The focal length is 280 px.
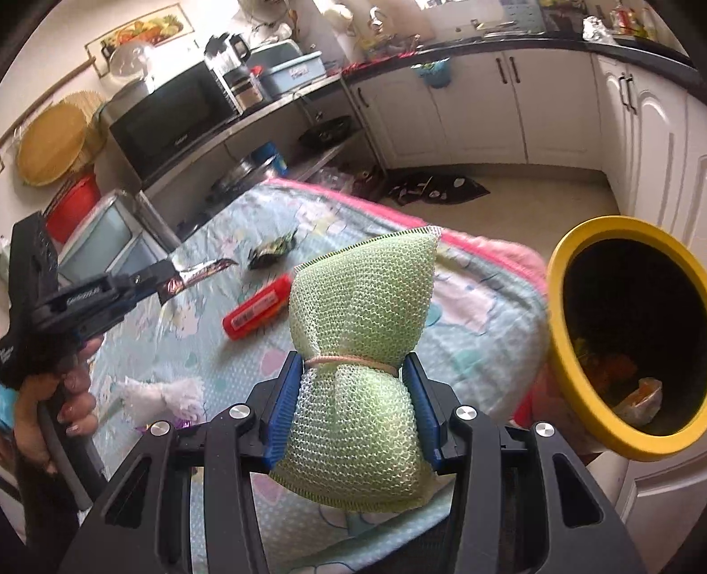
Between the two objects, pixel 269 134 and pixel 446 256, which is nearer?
pixel 446 256

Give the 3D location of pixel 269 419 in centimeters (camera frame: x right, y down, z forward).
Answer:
(-2.6, 4.0, 7.4)

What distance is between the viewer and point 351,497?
0.242 feet

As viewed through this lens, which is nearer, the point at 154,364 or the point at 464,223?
the point at 154,364

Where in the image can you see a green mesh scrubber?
[360,306]

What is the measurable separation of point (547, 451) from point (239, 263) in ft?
1.420

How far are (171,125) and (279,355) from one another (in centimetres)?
87.4

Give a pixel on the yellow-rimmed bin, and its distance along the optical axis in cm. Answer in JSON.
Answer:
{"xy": [579, 378], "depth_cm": 14.9}

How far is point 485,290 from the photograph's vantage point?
0.199 meters

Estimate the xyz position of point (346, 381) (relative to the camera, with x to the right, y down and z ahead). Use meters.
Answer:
(-0.002, 0.034, 0.095)

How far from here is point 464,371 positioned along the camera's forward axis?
161 millimetres

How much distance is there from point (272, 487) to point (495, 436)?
0.551 ft

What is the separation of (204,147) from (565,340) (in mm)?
1055

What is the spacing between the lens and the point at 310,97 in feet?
4.511

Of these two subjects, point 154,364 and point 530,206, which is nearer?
point 154,364

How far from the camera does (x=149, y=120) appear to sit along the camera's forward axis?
575 mm

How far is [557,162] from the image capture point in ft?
3.164

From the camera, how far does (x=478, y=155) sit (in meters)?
1.213

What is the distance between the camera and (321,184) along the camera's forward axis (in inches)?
48.48
